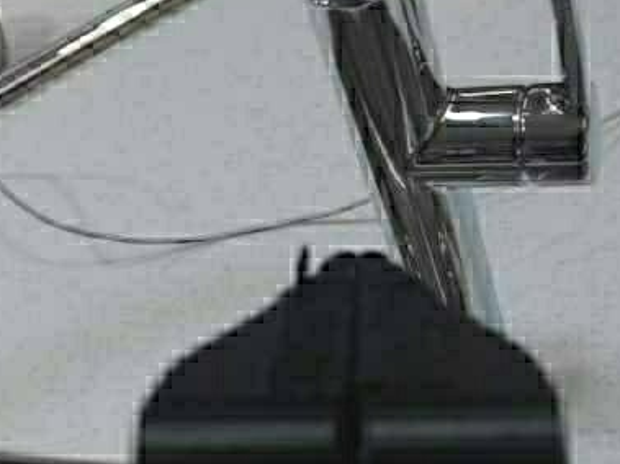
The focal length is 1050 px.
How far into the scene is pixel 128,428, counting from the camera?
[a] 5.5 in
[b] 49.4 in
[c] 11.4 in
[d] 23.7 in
[d] 23.7 in

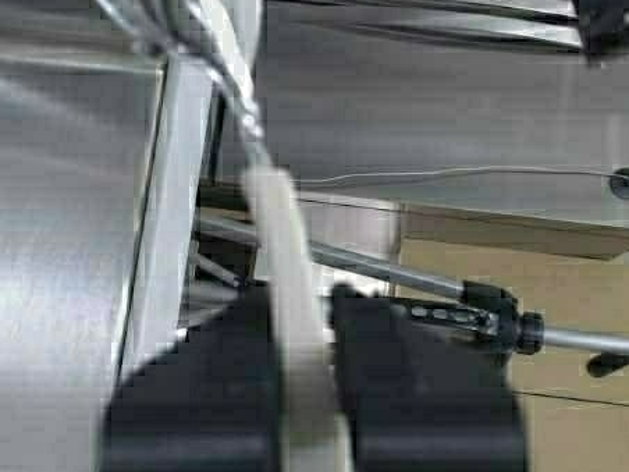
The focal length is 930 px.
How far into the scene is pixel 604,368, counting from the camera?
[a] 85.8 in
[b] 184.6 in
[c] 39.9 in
[c] 39.9 in

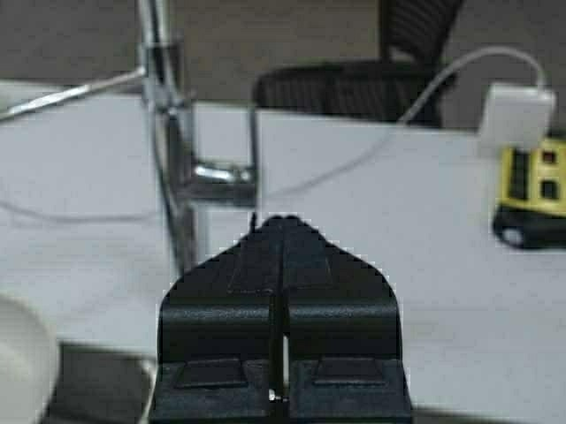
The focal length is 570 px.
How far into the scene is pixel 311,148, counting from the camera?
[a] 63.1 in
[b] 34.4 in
[b] 34.4 in

